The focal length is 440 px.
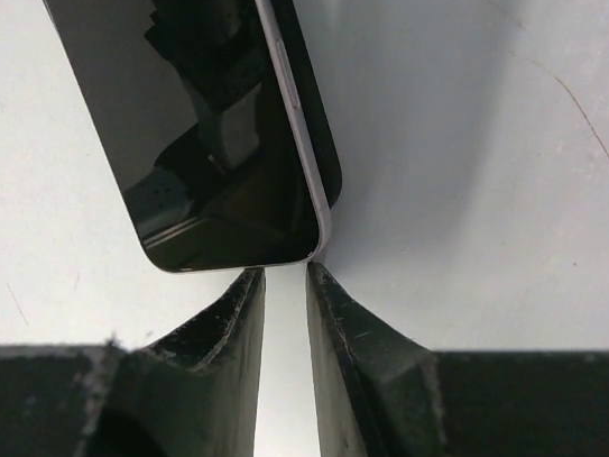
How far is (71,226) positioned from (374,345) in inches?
6.54

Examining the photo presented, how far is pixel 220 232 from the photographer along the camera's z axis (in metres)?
0.147

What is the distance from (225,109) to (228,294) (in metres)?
0.055

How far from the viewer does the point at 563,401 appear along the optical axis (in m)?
0.033

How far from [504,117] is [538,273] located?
0.146 ft

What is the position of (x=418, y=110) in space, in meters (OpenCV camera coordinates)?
(0.030, -0.031, 0.117)

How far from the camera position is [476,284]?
0.429 feet

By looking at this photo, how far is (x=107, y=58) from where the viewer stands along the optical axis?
141 mm

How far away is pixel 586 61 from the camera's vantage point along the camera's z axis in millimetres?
99

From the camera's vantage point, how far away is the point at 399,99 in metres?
0.117

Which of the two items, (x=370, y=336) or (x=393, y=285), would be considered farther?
(x=393, y=285)

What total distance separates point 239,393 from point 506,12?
10.1cm

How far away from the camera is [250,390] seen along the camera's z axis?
100 mm

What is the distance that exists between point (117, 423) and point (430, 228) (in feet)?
0.359

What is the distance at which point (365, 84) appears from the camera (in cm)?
11.9

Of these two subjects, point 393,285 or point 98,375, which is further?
point 393,285

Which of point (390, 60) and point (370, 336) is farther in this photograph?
point (390, 60)

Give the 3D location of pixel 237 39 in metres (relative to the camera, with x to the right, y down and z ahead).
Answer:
(-0.019, -0.052, 0.120)

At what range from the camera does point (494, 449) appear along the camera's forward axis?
0.030m

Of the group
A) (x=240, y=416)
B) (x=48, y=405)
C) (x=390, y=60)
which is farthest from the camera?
(x=390, y=60)

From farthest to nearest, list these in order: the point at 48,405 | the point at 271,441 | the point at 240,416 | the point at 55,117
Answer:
the point at 271,441, the point at 55,117, the point at 240,416, the point at 48,405

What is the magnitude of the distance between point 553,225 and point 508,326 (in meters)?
0.034

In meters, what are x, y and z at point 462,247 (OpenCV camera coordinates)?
(0.045, 0.005, 0.128)
